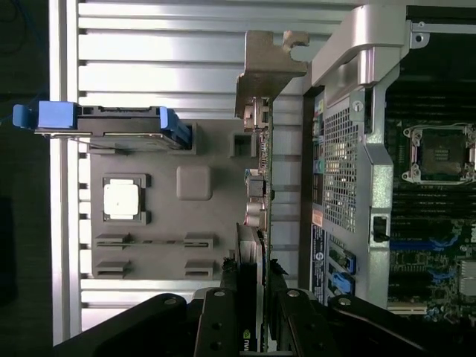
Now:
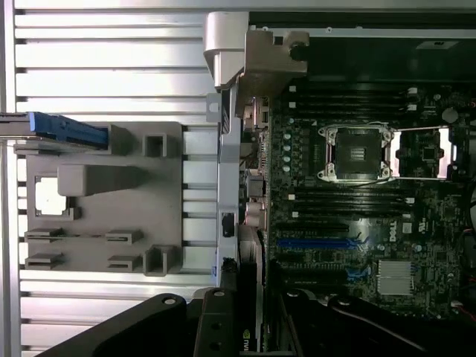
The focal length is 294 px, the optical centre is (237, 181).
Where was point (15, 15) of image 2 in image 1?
[78, 4]
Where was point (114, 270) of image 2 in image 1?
[189, 277]
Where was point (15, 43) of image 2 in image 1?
[78, 33]
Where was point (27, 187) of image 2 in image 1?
[91, 189]
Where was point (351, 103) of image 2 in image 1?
[436, 104]
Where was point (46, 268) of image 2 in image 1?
[117, 277]
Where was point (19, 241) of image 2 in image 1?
[80, 248]
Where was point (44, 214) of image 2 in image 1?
[113, 219]
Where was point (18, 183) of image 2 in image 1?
[80, 185]
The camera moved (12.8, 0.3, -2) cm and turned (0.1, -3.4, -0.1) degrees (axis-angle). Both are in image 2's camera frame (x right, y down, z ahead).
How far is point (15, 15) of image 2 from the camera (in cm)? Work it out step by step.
Same point in image 1: (78, 4)
Lens distortion: small
With the camera's turn undone = (78, 4) rotated by (-0.1, 3.4, 0.1) degrees = (100, 10)
Shift in x = 100 - 15 = 85 px
Pixels from centre = 100 - 237 = -137 px
Depth = (focal length · move right - pixels from centre · move ahead) / shift = (294 · 12.8 - (-137) · (-2)) / 85 = (3763.2 - 274) / 85 = 3489.2 / 85 = 41.0 cm
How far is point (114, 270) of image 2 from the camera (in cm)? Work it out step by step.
Same point in image 1: (189, 277)
Lens distortion: small
With the camera's turn undone = (189, 277) rotated by (-0.1, 3.4, 0.1) degrees = (207, 277)
Shift in x = 207 - 114 = 93 px
Pixels from centre = 207 - 237 = -30 px
Depth = (focal length · move right - pixels from centre · move ahead) / shift = (294 · 12.8 - (-30) · (-2)) / 93 = (3763.2 - 60) / 93 = 3703.2 / 93 = 39.8 cm
